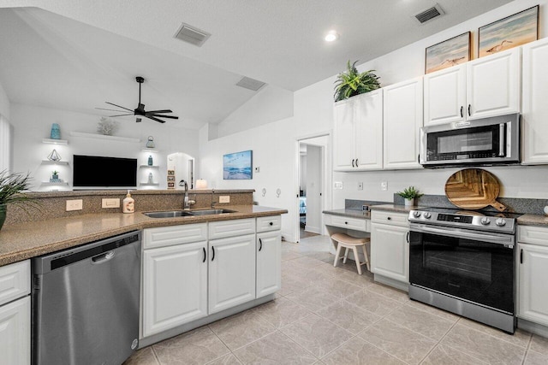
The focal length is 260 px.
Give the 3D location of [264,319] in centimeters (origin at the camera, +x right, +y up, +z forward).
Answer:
(-9, -119, 225)

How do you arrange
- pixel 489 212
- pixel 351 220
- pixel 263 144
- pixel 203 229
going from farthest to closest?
1. pixel 263 144
2. pixel 351 220
3. pixel 489 212
4. pixel 203 229

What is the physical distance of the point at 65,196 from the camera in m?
1.98

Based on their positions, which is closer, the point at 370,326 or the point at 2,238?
the point at 2,238

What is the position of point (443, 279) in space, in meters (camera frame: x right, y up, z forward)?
(1.57, -0.91, 2.40)

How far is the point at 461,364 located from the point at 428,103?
2.38 m

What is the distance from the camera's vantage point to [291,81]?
4.57 metres

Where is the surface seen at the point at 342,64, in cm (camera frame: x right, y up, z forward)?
(104, 178, 390)

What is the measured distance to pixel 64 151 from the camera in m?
5.98

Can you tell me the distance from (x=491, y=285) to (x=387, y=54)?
9.82 feet

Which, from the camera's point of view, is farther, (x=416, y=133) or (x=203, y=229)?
(x=416, y=133)

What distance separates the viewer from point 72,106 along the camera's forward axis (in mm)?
5945

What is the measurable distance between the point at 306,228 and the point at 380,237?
3.43m

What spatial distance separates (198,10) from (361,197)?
124 inches

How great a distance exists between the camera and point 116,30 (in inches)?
118

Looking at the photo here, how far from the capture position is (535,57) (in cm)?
216

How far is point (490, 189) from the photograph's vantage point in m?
2.63

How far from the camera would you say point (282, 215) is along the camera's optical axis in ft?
17.5

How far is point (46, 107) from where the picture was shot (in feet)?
19.1

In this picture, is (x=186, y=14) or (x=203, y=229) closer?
(x=203, y=229)

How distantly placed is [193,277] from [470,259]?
2341 millimetres

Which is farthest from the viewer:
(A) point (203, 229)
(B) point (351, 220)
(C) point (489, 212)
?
(B) point (351, 220)

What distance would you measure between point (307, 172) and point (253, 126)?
1774 mm
